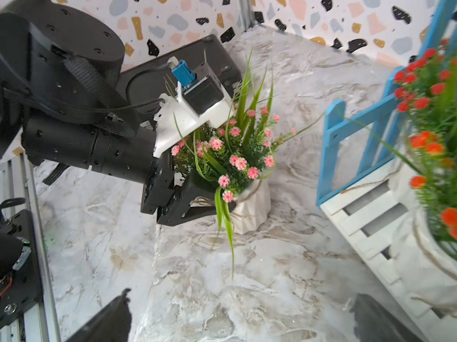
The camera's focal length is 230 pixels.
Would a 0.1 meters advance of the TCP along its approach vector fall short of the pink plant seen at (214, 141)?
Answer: Yep
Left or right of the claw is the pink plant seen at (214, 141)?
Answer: Left
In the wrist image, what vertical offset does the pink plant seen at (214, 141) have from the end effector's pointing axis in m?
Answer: 0.014 meters up
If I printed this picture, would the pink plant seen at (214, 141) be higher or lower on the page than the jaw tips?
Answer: Higher
